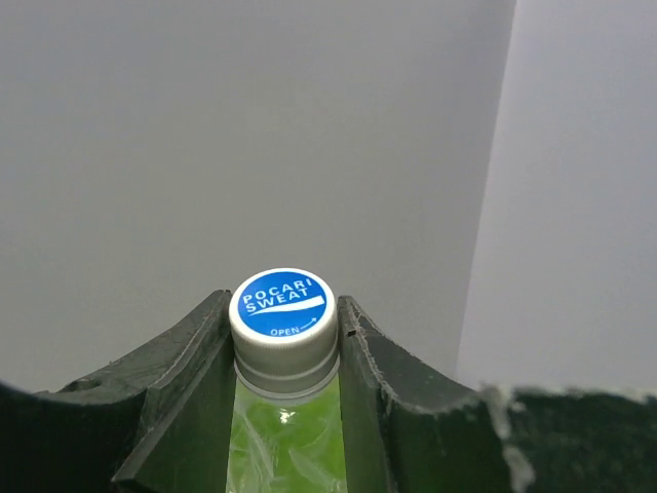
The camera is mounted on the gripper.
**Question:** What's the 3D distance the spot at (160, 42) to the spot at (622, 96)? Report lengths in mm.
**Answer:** I get 660 millimeters.

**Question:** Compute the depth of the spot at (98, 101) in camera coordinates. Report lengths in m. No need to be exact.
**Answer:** 0.50 meters.

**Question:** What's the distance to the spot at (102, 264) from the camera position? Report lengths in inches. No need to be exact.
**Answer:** Approximately 22 inches.

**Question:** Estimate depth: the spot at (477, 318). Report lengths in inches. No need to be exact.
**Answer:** Maybe 38 inches.

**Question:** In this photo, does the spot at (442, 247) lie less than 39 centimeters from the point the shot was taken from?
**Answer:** no

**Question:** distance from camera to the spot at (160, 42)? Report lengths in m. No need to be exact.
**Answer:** 0.51 meters from the camera.

